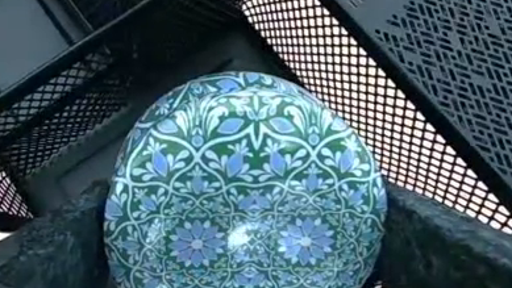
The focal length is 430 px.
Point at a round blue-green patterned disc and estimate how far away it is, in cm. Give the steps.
Pixel: (246, 203)
Opposite edges: (113, 181), (379, 247)
Size in the image = √((379 − 113)² + (247 − 181)²) = 274 px
Physical size ≈ 6.0 cm
Depth = focal length × physical size / size in the image = 430 × 6.0 / 274 = 9.4 cm
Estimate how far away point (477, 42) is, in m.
0.50
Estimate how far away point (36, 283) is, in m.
0.06
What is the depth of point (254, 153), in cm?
8.6
